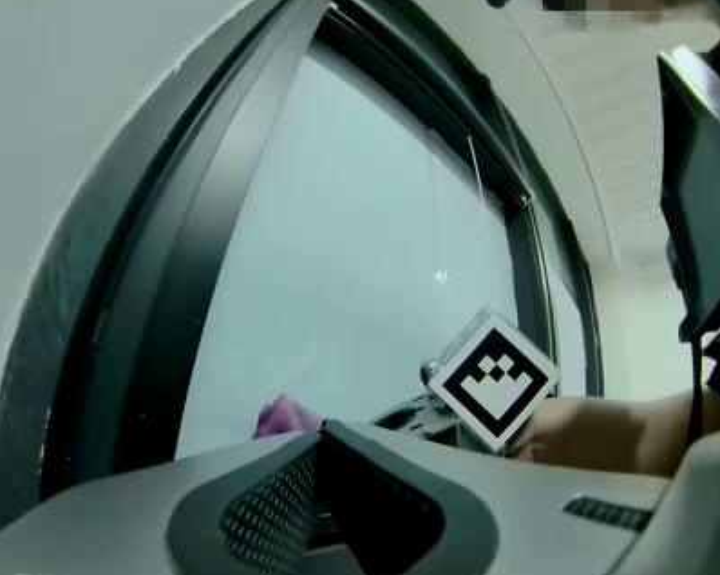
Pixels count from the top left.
Tell me whether the point at (377, 433) is closer to the camera than the point at (319, 351).
a. No
b. Yes
b. Yes

From where this photo was taken, how far away is the point at (418, 339)?
a. 42.1 cm
b. 76.3 cm
a. 42.1 cm

Please tell me the depth of the point at (221, 431) as seen from the camera.
a. 20.3 cm
b. 9.9 cm
a. 20.3 cm

Determine whether the point at (491, 389) or the point at (303, 344) is closer to the camera.
a. the point at (303, 344)
b. the point at (491, 389)
b. the point at (491, 389)

Straight-line distance, the point at (303, 344) to the point at (491, 389)?
a. 18.8 cm
b. 9.8 cm
a. 18.8 cm

I'd like the distance from the camera to the point at (313, 480).
a. 9.1 cm
b. 13.4 cm
c. 6.1 cm
d. 19.9 cm
a. 9.1 cm

Based on this photo, what's the distance between the point at (377, 433) and the point at (313, 480)?
a. 6.4 cm
b. 3.1 cm
b. 3.1 cm

